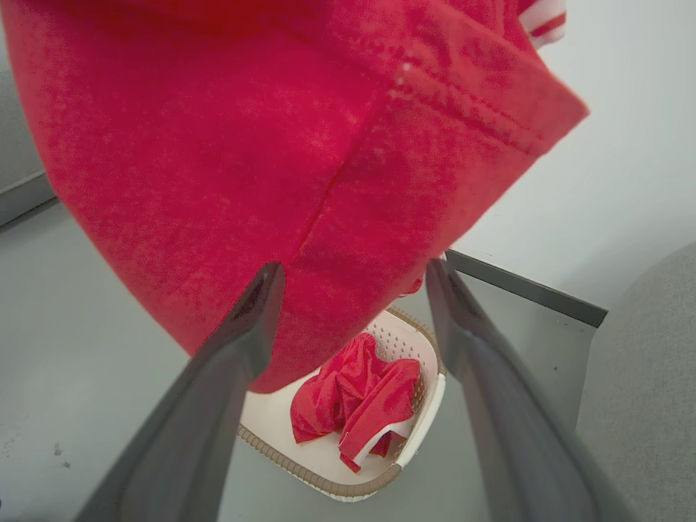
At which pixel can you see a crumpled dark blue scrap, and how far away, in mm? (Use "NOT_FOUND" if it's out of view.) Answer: NOT_FOUND
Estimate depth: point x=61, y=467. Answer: Roughly 402mm
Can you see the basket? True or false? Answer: True
